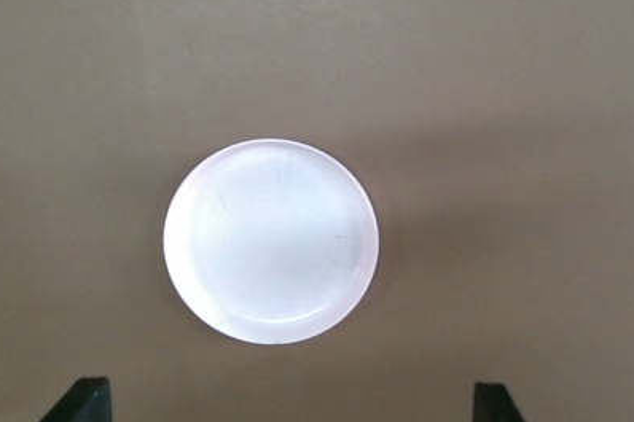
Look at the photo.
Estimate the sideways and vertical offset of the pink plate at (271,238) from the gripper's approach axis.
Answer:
It's 4.5 cm left and 4.3 cm down in the gripper's frame.
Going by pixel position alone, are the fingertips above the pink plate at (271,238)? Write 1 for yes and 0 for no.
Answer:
0.
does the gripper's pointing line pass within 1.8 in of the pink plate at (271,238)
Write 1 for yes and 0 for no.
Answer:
0
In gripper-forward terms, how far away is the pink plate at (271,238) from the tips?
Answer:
Looks like 38.4 cm.
